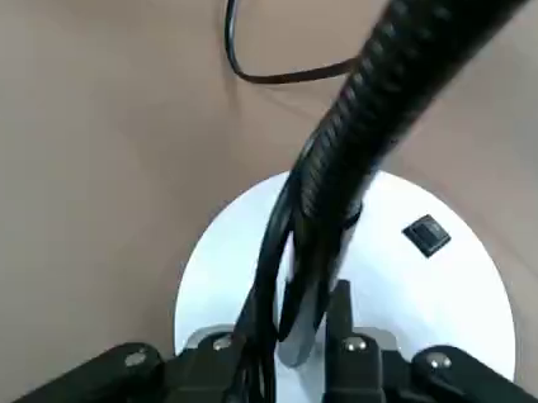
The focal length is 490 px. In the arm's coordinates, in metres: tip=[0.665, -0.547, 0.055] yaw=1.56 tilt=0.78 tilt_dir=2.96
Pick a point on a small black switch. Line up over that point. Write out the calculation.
Small black switch: at (429, 237)
Where the gripper would land: (291, 349)
Gap right in the picture ≈ 0.059 m
Gap up in the picture ≈ 0.050 m
Picture right, in the arm's axes = (cos(yaw), sin(yaw)) = (cos(1.56), sin(1.56)) = (0.011, 1.000)
Picture up, in the arm's axes = (-sin(yaw), cos(yaw)) = (-1.000, 0.011)
Move = gap right * picture right + gap up * picture up = 0.059 * (0.011, 1.000) + 0.050 * (-1.000, 0.011) = (-0.049, 0.060) m
New position = tip + move = (0.665, -0.547) + (-0.049, 0.060) = (0.616, -0.487) m
Distance to move = sqrt((-0.049)^2 + 0.060^2) = 0.077 m
Already lined up (within 0.02 m)? 0.077 >= 0.02, so no
